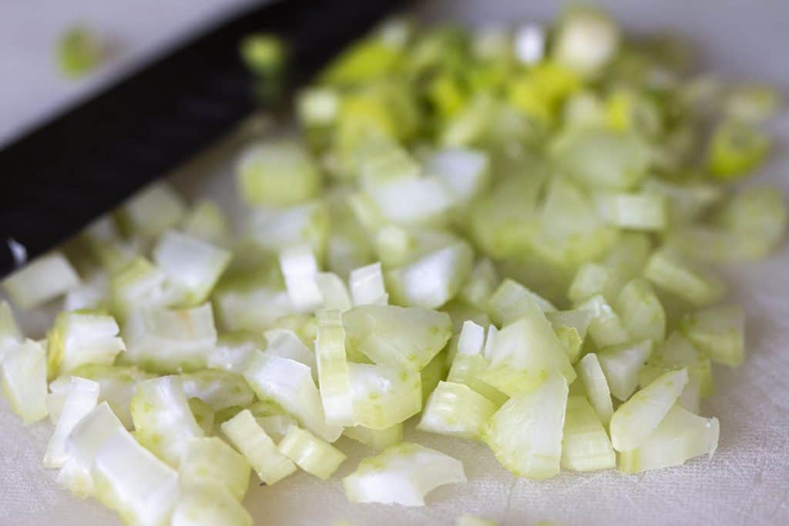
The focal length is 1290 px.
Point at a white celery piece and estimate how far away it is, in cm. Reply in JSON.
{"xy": [402, 475], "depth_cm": 16.0}
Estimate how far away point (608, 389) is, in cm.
16.8
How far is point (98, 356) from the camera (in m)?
0.18
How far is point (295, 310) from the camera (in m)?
0.19
